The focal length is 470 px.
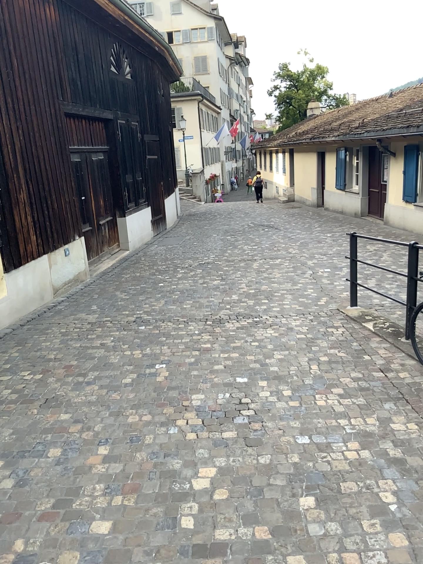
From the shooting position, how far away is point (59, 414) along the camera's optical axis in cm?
354

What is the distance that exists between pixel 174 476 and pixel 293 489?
68 centimetres

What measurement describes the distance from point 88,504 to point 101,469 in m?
0.33

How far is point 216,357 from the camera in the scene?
4.53 metres

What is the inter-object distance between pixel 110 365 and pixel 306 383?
1.84 meters

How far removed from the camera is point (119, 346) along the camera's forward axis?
499 cm

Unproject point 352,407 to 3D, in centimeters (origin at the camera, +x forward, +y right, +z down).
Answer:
(338, 102, 95)

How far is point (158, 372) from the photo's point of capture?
4.23m

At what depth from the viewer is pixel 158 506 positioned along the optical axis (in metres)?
2.44

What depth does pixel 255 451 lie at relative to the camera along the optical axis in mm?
2896

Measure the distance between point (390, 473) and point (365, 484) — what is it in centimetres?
19

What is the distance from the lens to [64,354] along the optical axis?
4.82 metres

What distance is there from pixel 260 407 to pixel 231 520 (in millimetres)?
1220

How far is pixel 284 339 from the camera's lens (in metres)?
4.90

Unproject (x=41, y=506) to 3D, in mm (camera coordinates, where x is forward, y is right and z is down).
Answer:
(2479, -890, 1219)

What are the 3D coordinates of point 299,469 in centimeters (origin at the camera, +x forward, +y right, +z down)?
(269, 51, 111)

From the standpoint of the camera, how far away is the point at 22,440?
3.19 metres
